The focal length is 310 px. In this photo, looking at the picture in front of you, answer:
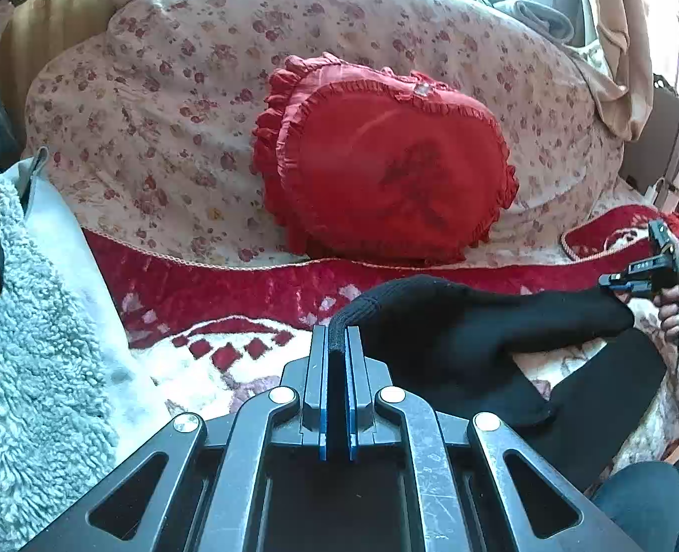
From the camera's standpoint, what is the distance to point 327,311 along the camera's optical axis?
314 mm

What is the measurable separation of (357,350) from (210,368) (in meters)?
0.213

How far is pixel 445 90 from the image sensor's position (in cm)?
39.6

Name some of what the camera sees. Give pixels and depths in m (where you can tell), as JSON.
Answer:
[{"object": "black knit pants", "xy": [461, 330]}, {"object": "red heart-shaped cushion", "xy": [387, 171], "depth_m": 0.378}, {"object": "red-and-white plush blanket", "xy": [216, 286], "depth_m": 0.351}]

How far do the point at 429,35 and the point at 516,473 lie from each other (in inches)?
25.97

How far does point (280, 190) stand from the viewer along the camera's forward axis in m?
0.415

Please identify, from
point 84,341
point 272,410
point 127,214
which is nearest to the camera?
point 272,410

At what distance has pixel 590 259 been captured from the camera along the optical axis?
48.9 cm

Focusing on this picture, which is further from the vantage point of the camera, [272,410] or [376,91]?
[376,91]

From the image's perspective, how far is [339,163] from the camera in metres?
0.364

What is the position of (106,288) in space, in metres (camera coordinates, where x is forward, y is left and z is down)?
(0.260, 0.250, 0.016)

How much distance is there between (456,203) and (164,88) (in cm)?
53.3

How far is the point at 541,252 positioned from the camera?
1.923 ft

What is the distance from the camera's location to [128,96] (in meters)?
0.379

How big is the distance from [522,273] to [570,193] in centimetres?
39.7

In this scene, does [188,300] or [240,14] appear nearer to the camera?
[188,300]

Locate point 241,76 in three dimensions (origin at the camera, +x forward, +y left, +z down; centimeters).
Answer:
(43.2, 16.9, -34.6)

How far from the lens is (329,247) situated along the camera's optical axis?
1.394 feet
